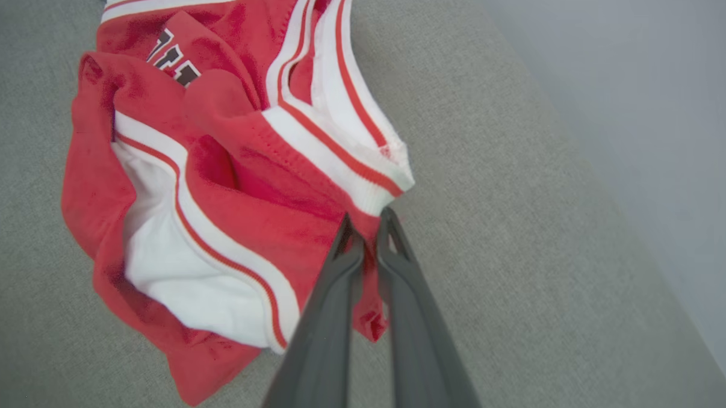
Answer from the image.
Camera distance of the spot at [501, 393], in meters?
approx. 0.207 m
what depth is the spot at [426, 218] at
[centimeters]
approx. 21.9 cm
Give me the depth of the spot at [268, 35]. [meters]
approx. 0.188 m
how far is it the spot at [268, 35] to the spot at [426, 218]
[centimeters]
approx. 16.6 cm
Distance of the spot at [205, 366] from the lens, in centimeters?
approx. 16.1 cm
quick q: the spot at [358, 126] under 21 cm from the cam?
yes
